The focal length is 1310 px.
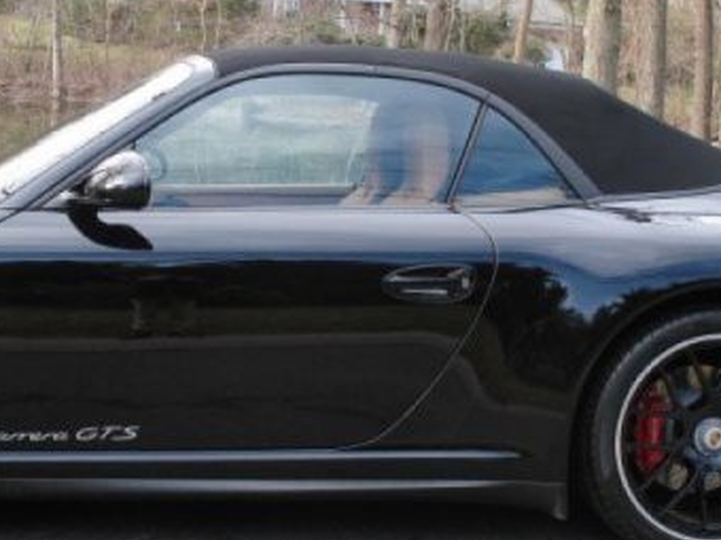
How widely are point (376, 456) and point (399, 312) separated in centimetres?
40

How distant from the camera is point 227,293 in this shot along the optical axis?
351cm

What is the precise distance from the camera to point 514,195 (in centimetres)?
377

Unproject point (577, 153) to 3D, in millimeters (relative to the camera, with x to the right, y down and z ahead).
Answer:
(620, -336, 3866)

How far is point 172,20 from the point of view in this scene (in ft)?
161

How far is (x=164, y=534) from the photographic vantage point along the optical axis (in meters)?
3.76

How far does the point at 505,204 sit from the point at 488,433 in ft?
2.11

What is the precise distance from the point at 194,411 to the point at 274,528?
0.55 meters

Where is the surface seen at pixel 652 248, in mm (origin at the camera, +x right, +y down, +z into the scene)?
(790, -58, 3684)

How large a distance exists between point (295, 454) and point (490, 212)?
34.0 inches

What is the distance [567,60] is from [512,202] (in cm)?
3586

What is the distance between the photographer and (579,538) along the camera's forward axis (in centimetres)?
393

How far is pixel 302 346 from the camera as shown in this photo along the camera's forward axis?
354 cm

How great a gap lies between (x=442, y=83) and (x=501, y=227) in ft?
1.58

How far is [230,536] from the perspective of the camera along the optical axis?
377 cm

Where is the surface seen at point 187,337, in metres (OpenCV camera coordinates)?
(-0.47, 0.18, 3.50)

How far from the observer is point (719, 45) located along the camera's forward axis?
42.4m

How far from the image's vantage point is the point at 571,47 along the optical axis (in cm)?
4191
